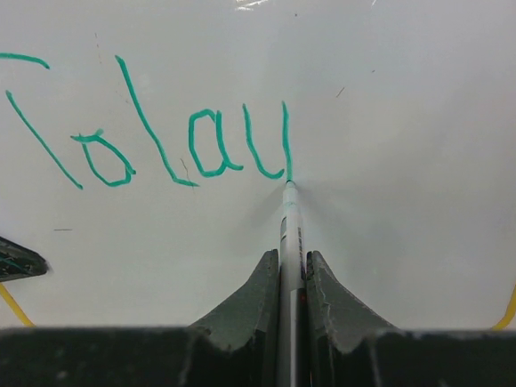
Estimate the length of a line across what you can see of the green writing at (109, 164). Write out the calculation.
Actual size ≈ 2.9 cm
Opposite edges: (86, 136), (124, 183)
Size in pixels = √((124 - 86)² + (183 - 136)²) = 60 px
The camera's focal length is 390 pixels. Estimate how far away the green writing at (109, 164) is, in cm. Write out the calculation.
Distance from the camera = focal length × actual size / size in pixels = 390 × 2.9 / 60 = 18.9 cm
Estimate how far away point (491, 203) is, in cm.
19.8
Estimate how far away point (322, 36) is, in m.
0.15
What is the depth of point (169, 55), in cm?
16.2
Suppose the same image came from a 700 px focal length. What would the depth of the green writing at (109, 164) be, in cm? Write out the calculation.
Distance from the camera = focal length × actual size / size in pixels = 700 × 2.9 / 60 = 33.8 cm
